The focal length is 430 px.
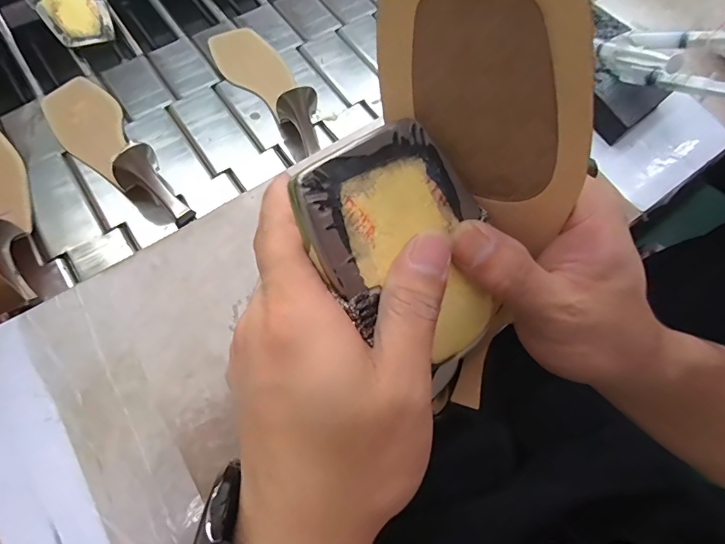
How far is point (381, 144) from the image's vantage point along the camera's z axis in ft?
0.536

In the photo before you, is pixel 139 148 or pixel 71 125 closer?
pixel 139 148

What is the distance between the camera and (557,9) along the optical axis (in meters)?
0.132

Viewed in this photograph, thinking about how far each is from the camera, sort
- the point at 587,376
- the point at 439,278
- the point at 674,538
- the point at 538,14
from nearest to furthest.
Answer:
the point at 538,14 < the point at 439,278 < the point at 587,376 < the point at 674,538

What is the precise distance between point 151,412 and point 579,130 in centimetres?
34.5

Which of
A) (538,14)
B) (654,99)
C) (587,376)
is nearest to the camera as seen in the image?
(538,14)

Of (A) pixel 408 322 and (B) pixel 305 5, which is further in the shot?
(B) pixel 305 5

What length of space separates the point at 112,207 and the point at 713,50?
2.109 ft

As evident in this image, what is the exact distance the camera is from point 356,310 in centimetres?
16.6

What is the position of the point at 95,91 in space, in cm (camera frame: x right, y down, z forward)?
(-32.8, -22.1, 53.2)

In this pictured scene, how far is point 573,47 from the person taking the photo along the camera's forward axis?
13.9cm

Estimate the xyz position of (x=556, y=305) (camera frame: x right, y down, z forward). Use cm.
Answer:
(8.3, 1.4, 18.4)

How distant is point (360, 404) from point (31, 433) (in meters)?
0.320

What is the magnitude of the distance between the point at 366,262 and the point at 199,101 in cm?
47.8

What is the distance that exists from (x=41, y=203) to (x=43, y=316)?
0.563ft

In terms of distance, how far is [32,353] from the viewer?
0.355 metres

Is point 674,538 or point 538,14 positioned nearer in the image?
point 538,14

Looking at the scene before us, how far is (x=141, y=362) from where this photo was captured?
1.159 ft

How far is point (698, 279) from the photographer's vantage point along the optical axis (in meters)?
0.672

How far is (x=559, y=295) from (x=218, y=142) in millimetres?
452

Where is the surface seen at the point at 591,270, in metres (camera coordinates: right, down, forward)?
(0.100, -0.001, 0.189)

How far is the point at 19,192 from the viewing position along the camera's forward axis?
1.557 ft

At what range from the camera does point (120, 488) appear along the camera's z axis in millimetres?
318
